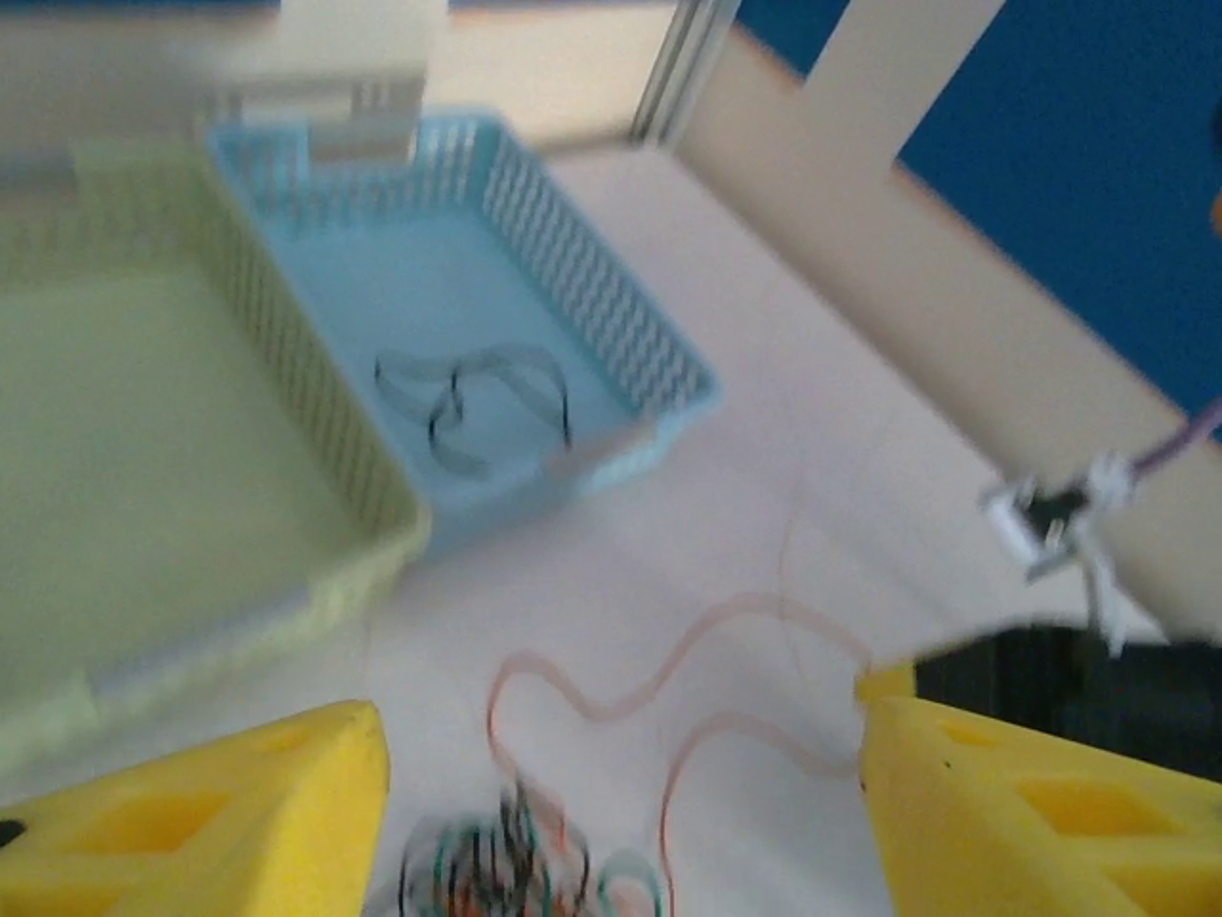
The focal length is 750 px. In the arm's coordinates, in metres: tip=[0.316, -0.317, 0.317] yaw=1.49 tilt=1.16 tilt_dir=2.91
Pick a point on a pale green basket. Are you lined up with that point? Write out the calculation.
Pale green basket: at (205, 505)
Where the gripper would land if lowered straight down: below the picture
Gap right in the picture ≈ -0.133 m
Gap up in the picture ≈ 0.198 m
Picture right, in the arm's axes = (cos(yaw), sin(yaw)) = (cos(1.49), sin(1.49)) = (0.081, 0.997)
Picture up, in the arm's axes = (-sin(yaw), cos(yaw)) = (-0.997, 0.081)
Move = gap right × picture right + gap up × picture up = -0.133 × (0.081, 0.997) + 0.198 × (-0.997, 0.081) = (-0.208, -0.117) m
New position = tip + move = (0.316, -0.317) + (-0.208, -0.117) = (0.108, -0.434) m
Distance to move = √((-0.208)² + (-0.117)²) = 0.239 m
Lined up (within 0.02 m)? 0.239 ≥ 0.02, so no
